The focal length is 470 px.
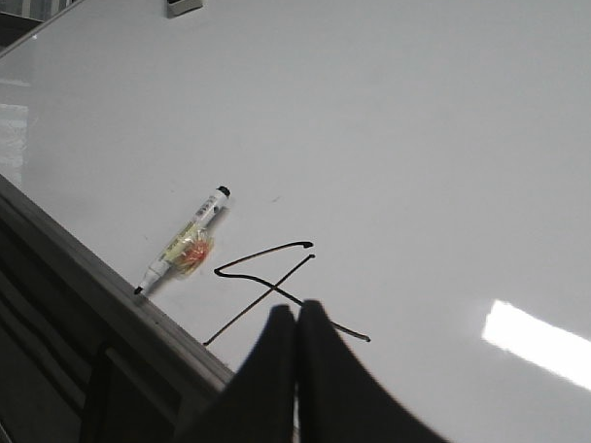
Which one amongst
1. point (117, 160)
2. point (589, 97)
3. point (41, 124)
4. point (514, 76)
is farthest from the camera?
point (41, 124)

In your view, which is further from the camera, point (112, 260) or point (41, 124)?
point (41, 124)

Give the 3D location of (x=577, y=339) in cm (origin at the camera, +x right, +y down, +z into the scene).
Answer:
(19.4, 8.1, 33.1)

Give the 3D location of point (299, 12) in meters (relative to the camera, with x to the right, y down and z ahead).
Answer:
(0.006, -0.304, 0.686)

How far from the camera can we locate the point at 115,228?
0.512 m

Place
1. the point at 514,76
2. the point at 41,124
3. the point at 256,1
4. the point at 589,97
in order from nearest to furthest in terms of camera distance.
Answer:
1. the point at 589,97
2. the point at 514,76
3. the point at 41,124
4. the point at 256,1

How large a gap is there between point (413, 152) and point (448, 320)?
0.181 m

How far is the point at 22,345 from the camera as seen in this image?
2.289ft

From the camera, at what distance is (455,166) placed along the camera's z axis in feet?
1.469

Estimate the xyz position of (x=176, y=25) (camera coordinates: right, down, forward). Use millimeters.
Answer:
(-189, -311, 755)

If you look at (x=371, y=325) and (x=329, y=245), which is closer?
(x=371, y=325)

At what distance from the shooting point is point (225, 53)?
67.0 centimetres

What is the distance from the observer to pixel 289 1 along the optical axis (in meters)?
0.712

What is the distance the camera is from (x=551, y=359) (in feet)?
1.074

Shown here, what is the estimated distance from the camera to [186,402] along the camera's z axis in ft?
1.540

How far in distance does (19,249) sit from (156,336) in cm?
38.4

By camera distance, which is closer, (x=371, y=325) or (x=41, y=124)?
(x=371, y=325)

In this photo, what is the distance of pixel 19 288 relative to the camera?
68.9 cm

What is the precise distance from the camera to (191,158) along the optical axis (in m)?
0.552

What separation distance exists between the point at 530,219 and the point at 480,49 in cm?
24.1

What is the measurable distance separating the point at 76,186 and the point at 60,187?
0.91 inches

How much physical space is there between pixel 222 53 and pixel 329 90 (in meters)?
0.198

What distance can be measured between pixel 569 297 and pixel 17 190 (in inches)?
23.42
